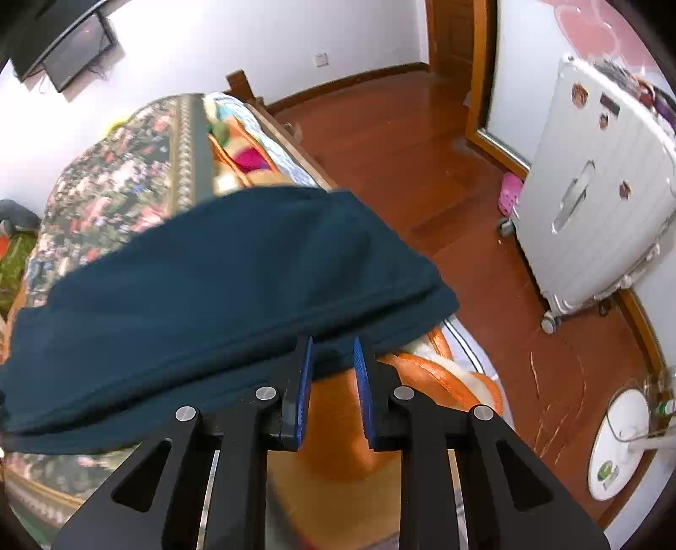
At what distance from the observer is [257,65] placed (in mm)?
1076

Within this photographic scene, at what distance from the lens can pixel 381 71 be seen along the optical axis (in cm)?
140.9

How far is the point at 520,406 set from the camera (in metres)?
0.531

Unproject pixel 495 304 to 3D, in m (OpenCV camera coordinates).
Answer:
(0.493, 0.068, 0.671)

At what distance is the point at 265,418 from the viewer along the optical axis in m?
0.069

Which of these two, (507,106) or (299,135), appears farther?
(299,135)

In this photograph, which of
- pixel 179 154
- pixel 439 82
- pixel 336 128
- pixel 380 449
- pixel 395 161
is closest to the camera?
pixel 380 449

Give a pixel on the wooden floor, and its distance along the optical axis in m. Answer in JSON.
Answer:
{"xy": [402, 148], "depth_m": 1.032}

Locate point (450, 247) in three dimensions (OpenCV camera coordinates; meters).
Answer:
(0.383, -0.110, 0.778)

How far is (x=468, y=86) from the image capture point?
1.199m

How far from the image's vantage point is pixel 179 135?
1.012ft

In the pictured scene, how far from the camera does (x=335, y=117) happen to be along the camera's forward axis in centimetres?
123.8

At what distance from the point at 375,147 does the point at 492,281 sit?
76.4 centimetres

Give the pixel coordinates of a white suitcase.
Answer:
[592, 203]

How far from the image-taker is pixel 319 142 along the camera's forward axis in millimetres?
1141

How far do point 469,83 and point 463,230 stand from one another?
1304mm

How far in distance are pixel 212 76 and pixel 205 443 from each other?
5.395ft

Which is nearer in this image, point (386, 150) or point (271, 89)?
point (386, 150)

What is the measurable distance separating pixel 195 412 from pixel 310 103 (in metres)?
1.755
